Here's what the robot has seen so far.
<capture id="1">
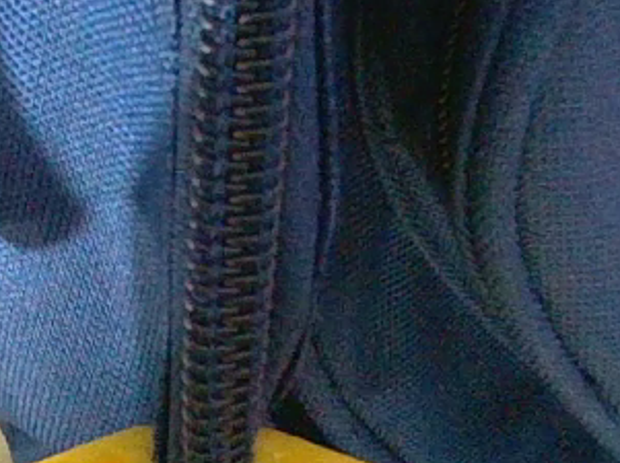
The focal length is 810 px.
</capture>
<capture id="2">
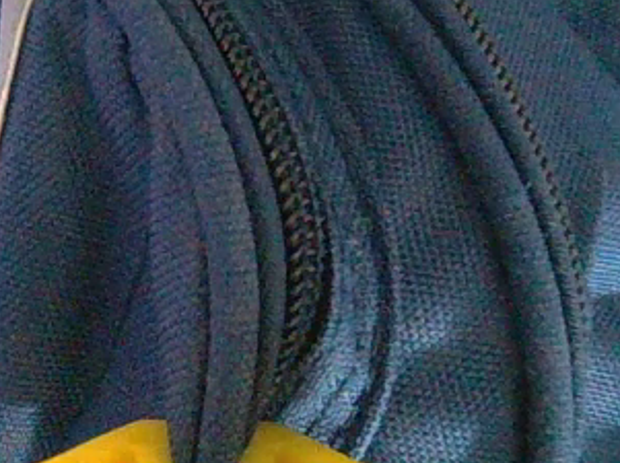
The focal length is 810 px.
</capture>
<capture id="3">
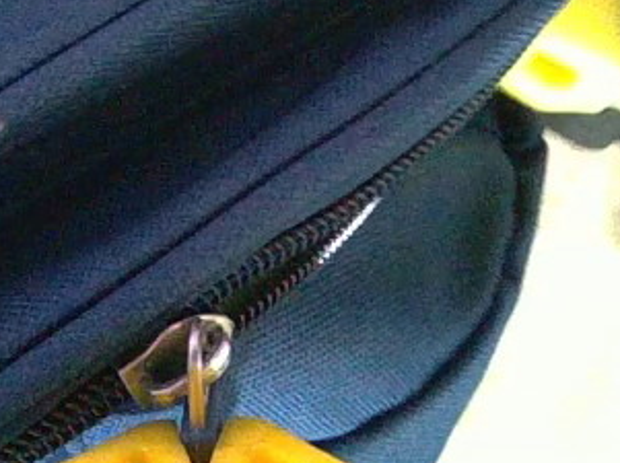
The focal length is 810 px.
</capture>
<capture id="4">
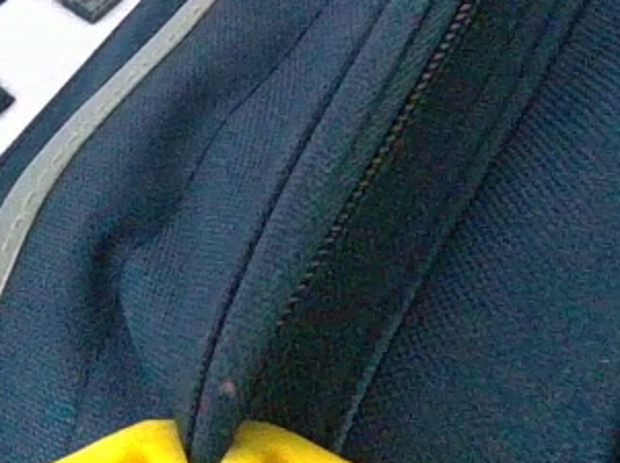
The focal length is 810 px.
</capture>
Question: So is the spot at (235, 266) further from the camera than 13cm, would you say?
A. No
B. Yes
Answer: A

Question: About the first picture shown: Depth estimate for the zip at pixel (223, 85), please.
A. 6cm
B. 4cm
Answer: A

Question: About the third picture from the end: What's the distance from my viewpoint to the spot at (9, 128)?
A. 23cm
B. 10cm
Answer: B

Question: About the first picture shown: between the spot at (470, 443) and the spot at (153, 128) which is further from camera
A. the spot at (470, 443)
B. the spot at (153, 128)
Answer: A

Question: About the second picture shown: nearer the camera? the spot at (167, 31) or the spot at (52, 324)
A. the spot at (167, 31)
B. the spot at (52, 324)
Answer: A

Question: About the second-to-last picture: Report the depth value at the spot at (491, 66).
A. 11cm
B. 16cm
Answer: A

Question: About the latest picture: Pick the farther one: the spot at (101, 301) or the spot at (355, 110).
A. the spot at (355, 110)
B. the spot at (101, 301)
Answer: B

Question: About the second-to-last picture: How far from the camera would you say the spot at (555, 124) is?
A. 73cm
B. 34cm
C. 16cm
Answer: C

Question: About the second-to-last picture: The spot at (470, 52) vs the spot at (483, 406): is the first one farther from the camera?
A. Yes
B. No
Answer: B

